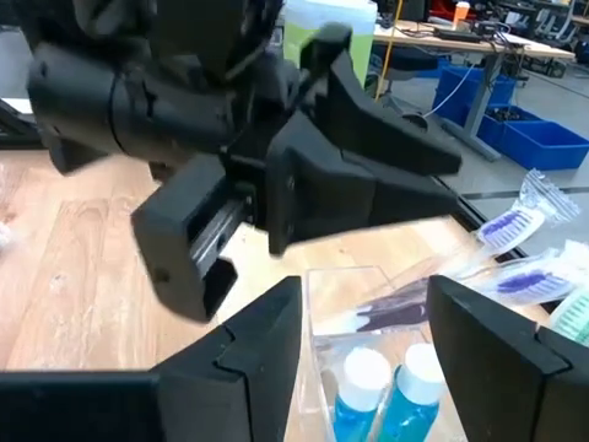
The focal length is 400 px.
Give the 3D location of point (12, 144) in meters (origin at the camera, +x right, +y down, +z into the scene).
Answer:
(-0.347, -0.095, 0.515)

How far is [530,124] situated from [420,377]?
3.241 meters

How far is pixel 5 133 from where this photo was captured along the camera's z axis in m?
0.512

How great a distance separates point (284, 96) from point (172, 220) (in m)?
0.094

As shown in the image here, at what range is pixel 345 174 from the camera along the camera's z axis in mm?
152

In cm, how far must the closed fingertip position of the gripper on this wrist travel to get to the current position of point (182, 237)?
5.2

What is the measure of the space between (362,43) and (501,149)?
9.171 feet

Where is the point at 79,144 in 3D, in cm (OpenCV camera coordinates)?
(-11.5, -4.1, 22.2)

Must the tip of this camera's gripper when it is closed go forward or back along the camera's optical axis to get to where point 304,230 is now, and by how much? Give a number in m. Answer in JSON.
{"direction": "forward", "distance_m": 0.064}

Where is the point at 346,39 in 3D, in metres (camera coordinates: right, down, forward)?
(0.028, -0.097, 0.210)

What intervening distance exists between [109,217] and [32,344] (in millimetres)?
158

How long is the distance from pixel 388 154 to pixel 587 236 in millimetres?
2414

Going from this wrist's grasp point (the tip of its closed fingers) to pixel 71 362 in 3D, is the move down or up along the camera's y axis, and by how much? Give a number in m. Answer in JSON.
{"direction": "down", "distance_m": 0.079}

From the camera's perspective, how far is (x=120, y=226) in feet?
1.352

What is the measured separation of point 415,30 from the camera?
231.1 cm

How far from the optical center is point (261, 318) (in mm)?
77

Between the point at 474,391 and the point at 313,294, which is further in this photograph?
the point at 313,294

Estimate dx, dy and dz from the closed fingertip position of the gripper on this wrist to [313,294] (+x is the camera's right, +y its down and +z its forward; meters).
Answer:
(-0.001, 0.046, 0.248)

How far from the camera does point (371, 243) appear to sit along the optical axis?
42.4 centimetres

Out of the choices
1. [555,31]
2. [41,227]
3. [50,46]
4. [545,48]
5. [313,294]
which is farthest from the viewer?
[555,31]

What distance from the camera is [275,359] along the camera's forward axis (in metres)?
0.074

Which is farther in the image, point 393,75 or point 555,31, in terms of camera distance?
point 555,31

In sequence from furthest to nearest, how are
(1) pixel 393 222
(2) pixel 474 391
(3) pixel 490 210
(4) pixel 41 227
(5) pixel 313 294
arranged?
(3) pixel 490 210 → (4) pixel 41 227 → (5) pixel 313 294 → (1) pixel 393 222 → (2) pixel 474 391

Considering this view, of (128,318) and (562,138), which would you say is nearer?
(128,318)

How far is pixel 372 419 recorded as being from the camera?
0.622 feet

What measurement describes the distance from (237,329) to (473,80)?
3329mm

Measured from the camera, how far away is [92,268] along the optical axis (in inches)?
14.18
